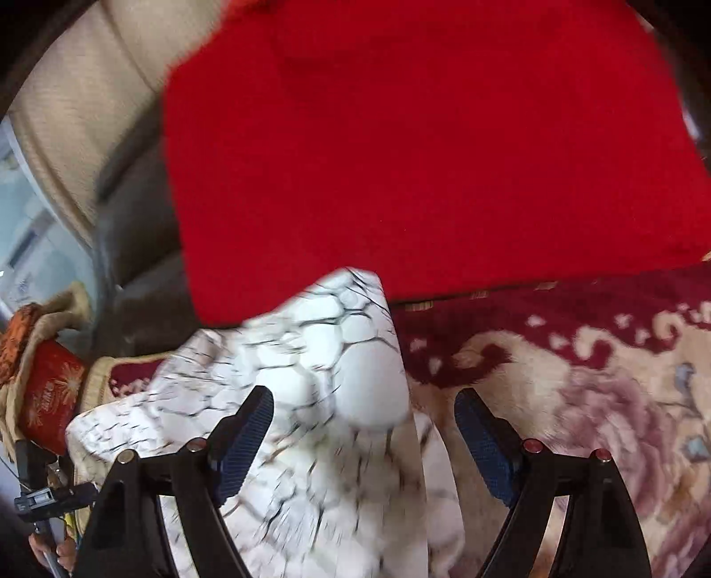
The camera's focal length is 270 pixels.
(1) Pixel (525, 260) and pixel (149, 227): which is further from the camera?
A. pixel (149, 227)
B. pixel (525, 260)
Solution: A.
(2) From the camera, how far is pixel (546, 270)?
A. 21.7 centimeters
B. 44.6 centimeters
C. 10.6 centimeters
Solution: A.
(3) For this photo, is pixel (471, 308) or pixel (447, 431) closer to the camera?
A. pixel (447, 431)
B. pixel (471, 308)
Solution: A.
(4) How far does the camera sit from pixel (165, 336)?
A. 28.3 centimeters
B. 42.8 centimeters
Solution: B.
(5) does pixel (515, 98) exceed 34 centimeters in distance from the camera
A. Yes
B. No
Solution: B.
(6) Distance between pixel (471, 308) and pixel (546, 270) please
A. 8.9 centimeters
B. 19.0 centimeters
Solution: A.
(7) Judging from the image, how far is pixel (515, 98) from pixel (525, 260)?
A. 7.5 centimeters
B. 16.1 centimeters
Solution: B.
